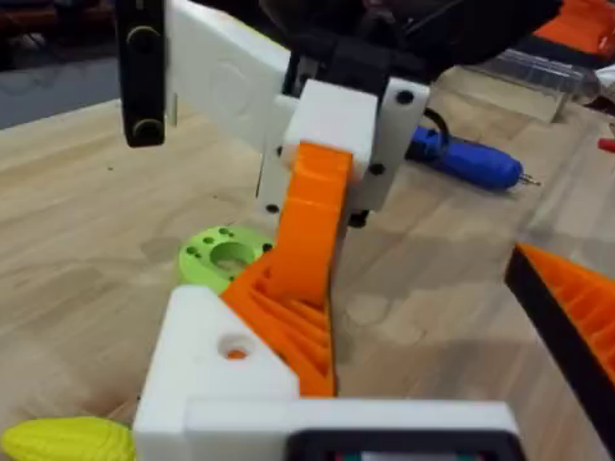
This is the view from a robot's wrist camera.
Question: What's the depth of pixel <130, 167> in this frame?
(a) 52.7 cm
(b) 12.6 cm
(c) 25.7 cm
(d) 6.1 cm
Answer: (a) 52.7 cm

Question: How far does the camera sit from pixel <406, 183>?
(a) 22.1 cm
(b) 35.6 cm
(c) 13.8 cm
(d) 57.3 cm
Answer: (d) 57.3 cm

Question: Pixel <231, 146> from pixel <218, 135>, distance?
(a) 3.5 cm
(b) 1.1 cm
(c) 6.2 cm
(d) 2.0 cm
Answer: (a) 3.5 cm

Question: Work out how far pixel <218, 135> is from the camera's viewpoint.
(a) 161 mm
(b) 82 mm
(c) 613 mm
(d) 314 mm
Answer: (c) 613 mm

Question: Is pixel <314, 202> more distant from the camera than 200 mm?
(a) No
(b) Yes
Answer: (a) No

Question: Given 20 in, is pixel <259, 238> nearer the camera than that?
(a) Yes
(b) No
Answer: (a) Yes

